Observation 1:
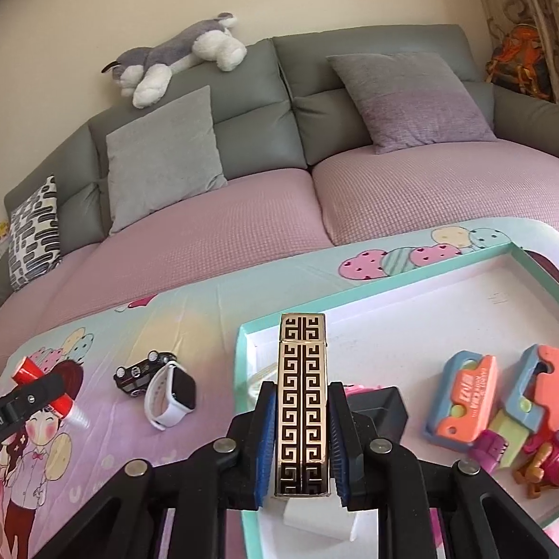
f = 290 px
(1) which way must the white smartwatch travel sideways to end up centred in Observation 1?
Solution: right
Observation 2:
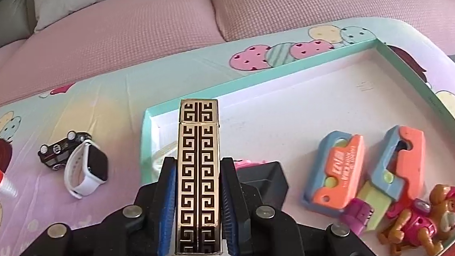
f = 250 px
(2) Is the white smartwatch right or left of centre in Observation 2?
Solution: left
